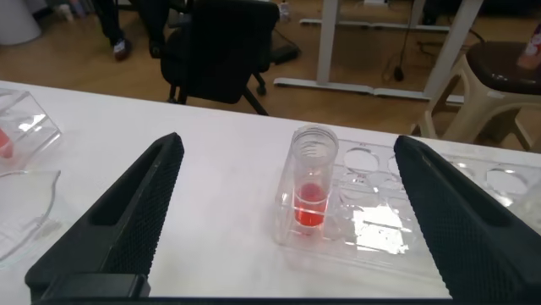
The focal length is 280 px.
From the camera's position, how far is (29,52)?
2215mm

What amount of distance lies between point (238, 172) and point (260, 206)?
5.4cm

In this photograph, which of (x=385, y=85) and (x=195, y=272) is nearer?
(x=195, y=272)

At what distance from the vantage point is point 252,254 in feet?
0.832

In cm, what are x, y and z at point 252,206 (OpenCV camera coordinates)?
(-1.7, 5.3, 28.9)

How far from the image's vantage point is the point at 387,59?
6.038 feet

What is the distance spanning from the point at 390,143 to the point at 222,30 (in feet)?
2.099

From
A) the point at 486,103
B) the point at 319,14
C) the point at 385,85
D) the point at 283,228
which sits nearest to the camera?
the point at 283,228

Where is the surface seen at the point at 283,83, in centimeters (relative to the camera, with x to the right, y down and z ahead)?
(9.3, -43.7, 167.5)

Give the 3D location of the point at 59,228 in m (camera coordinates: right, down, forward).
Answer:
(-0.218, 0.076, 0.283)

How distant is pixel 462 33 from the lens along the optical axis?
1.210m

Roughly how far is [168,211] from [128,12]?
3097 millimetres

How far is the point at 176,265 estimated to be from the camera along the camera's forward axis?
25.0 cm

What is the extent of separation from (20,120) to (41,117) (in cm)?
2.2

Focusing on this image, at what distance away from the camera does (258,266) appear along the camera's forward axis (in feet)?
0.806

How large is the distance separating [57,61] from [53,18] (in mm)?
1025

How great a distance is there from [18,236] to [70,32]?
289.6cm

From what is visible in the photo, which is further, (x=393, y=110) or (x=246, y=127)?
(x=393, y=110)

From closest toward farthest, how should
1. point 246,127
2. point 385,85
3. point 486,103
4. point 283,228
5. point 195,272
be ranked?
point 195,272 → point 283,228 → point 246,127 → point 486,103 → point 385,85

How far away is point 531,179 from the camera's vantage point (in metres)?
0.218

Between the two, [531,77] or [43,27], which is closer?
[531,77]

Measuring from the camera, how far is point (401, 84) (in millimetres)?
1645

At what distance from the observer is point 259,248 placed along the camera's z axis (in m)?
0.257
